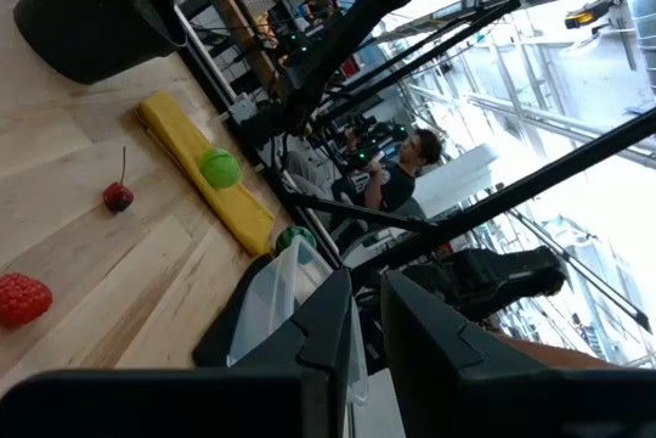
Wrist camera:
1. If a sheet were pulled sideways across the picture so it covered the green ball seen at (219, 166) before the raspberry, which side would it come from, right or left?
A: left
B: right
B: right
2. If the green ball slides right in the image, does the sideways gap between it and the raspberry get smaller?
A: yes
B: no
B: no
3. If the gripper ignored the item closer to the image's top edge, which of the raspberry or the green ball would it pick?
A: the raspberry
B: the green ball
A: the raspberry
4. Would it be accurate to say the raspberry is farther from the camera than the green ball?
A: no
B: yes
A: no
